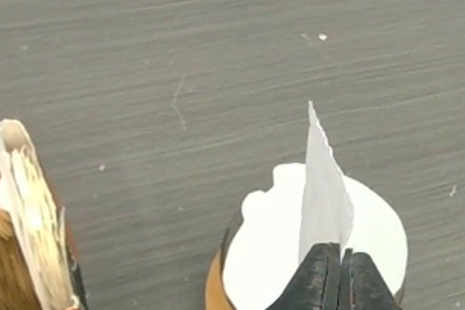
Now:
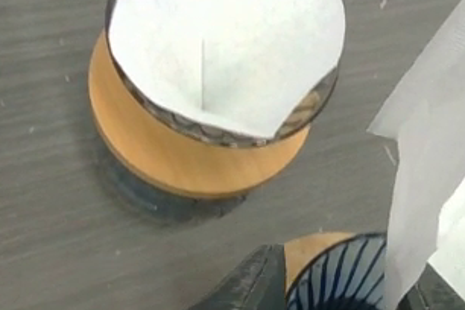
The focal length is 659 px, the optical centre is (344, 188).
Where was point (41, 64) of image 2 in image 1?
[166, 268]
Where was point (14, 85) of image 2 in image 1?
[145, 287]
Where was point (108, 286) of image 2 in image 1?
out of view
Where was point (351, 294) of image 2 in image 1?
out of view
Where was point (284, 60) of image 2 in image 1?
hidden
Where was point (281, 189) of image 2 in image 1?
out of view
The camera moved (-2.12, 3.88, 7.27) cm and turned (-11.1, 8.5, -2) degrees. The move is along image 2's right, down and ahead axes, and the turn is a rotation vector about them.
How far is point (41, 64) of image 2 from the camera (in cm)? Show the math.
In image 1: (166, 268)
Lens distortion: small
With the camera's turn undone = (166, 268) rotated by (11.1, -8.5, 2) degrees = (56, 132)
Shift in y = 132 − 64 = 68 px
Pixels from centre = 132 − 188 = -56 px
Depth = (focal length × move down − pixels from centre × move ahead) / shift = (659 × 3.88 − (-56) × 7.27) / 68 = (2556.92 − (-407.12)) / 68 = 2964.04 / 68 = 43.6 cm
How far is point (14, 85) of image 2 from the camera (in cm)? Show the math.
In image 1: (145, 287)
Lens distortion: small
With the camera's turn undone = (145, 287) rotated by (11.1, -8.5, 2) degrees = (33, 151)
Shift in y = 151 − 85 = 66 px
Pixels from centre = 151 − 188 = -37 px
Depth = (focal length × move down − pixels from centre × move ahead) / shift = (659 × 3.88 − (-37) × 7.27) / 66 = (2556.92 − (-268.99)) / 66 = 2825.91 / 66 = 42.8 cm
